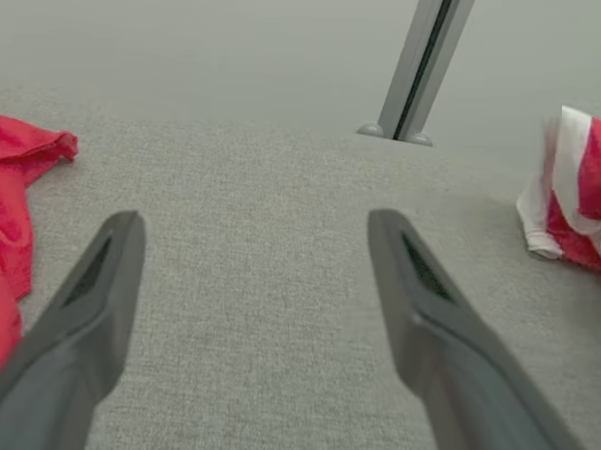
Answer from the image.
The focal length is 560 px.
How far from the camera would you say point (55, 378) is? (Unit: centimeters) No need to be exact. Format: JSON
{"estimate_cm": 7}
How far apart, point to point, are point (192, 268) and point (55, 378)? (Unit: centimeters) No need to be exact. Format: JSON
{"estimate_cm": 21}
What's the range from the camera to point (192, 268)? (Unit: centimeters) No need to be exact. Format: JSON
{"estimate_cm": 28}
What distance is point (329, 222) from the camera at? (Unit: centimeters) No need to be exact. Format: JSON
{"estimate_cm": 33}
